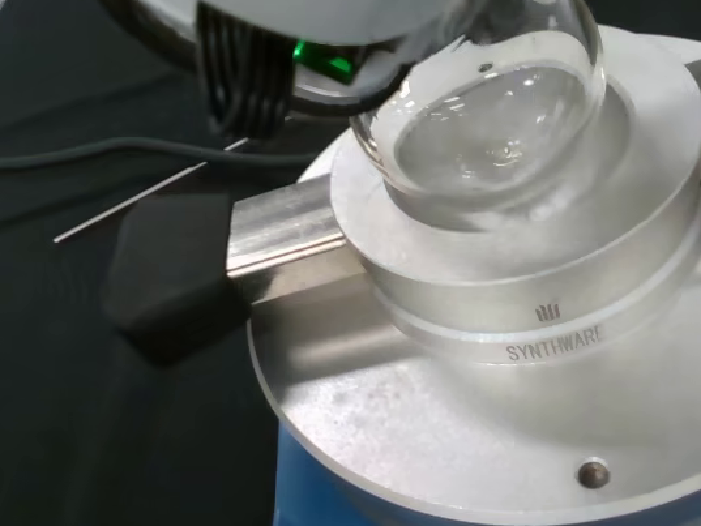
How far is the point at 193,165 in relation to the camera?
1.336 ft

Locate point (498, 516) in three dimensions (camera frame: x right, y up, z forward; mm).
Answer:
(27, -46, 143)

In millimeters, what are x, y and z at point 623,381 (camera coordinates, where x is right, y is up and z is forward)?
(52, -23, 152)

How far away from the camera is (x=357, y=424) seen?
166 millimetres

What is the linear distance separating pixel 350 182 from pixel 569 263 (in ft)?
0.177

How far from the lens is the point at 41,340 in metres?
0.361

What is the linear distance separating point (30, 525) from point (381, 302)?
0.196 metres

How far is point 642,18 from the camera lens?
0.369 metres

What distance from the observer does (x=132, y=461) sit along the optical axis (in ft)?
0.985

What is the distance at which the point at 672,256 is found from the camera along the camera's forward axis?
15.3 cm

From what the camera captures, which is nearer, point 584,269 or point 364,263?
point 584,269

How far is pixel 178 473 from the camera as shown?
29.0 centimetres

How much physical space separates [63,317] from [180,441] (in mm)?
104

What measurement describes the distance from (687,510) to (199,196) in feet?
0.412

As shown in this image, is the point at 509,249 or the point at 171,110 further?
the point at 171,110

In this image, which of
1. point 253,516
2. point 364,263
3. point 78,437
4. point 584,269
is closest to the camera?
point 584,269

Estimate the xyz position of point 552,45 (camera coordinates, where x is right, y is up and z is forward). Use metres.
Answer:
(0.033, 0.036, 0.132)

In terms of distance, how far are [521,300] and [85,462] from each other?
220 millimetres

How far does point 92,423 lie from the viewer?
319 mm

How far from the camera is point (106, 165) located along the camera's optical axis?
0.435 metres

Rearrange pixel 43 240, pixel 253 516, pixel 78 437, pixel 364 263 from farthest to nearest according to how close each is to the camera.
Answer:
pixel 43 240 → pixel 78 437 → pixel 253 516 → pixel 364 263

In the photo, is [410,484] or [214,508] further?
[214,508]

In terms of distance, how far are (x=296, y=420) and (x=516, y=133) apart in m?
0.077
